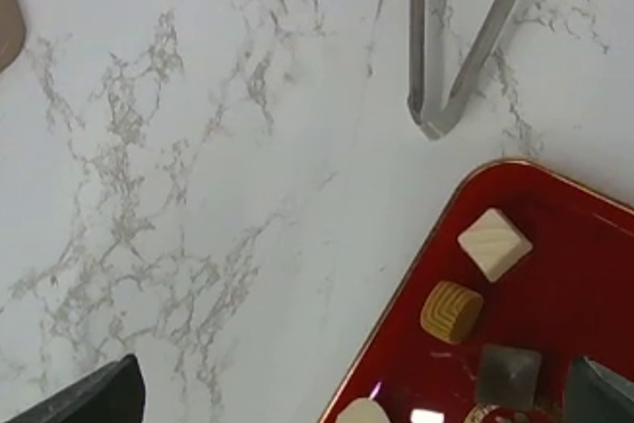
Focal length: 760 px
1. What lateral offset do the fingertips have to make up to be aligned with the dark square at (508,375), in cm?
7.0 cm to the right
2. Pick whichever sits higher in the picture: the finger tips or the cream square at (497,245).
the cream square at (497,245)
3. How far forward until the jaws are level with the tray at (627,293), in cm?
13.5 cm
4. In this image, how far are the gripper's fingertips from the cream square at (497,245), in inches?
8.7 in
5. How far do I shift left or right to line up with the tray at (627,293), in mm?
125 mm to the right
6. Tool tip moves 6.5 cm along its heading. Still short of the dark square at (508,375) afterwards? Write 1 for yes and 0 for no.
1
